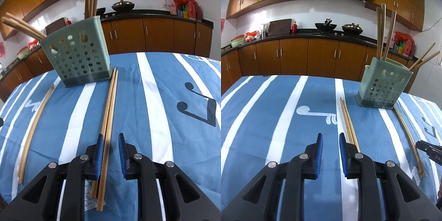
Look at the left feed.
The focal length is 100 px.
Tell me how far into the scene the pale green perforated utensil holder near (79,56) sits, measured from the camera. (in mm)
186
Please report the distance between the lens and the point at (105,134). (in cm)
14
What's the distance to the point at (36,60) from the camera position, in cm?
123
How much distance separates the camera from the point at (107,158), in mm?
122
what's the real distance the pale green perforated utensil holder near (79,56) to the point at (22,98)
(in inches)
12
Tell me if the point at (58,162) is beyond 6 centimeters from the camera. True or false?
true
